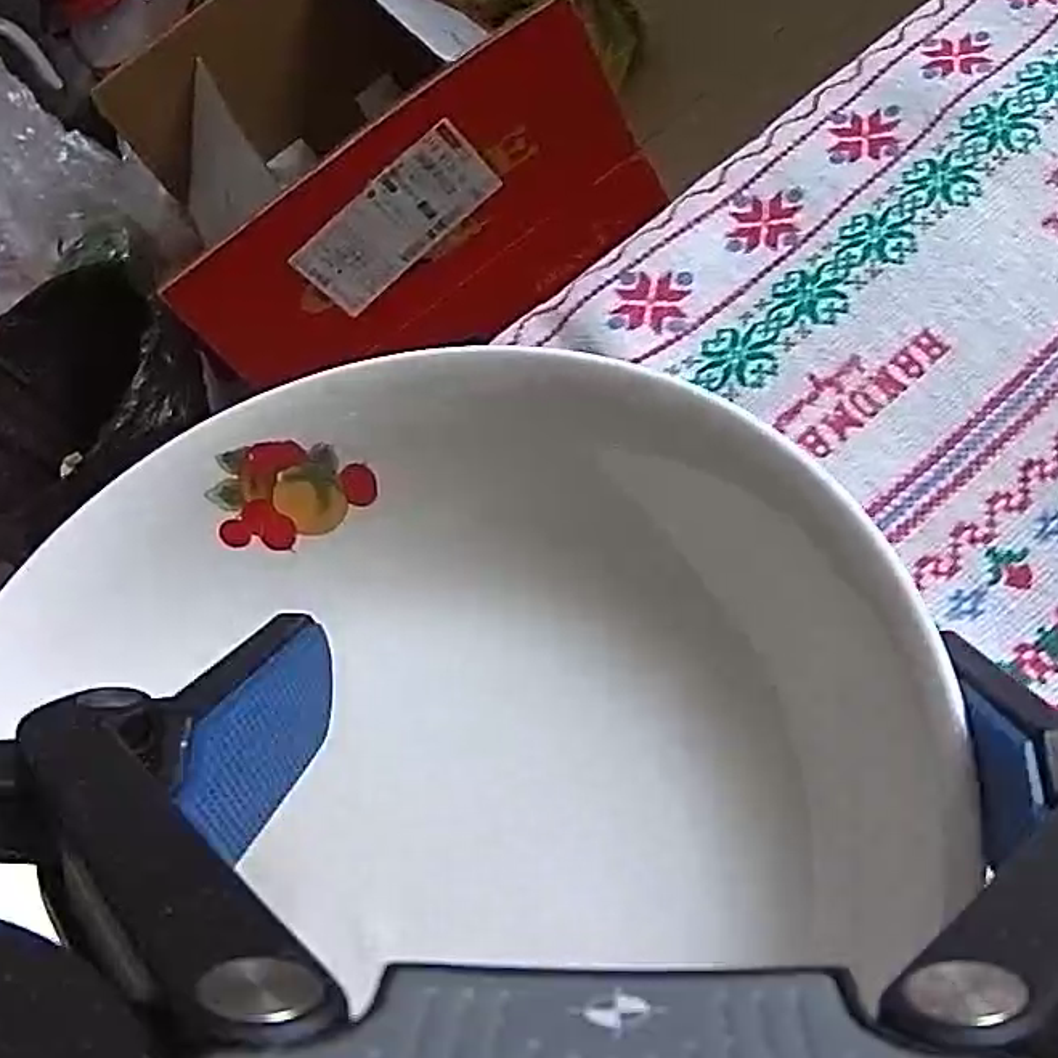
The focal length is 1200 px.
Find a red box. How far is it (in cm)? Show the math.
Pixel: (418, 215)
Edges: (165, 301), (573, 8)
Apparent size = √((573 − 165)² + (301 − 8)²) = 502 px
True size ≈ 29.8 cm
Distance = focal length × true size / apparent size = 1200 × 29.8 / 502 = 71.2 cm
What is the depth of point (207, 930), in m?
0.06
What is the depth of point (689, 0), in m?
1.27
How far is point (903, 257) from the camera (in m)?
0.21
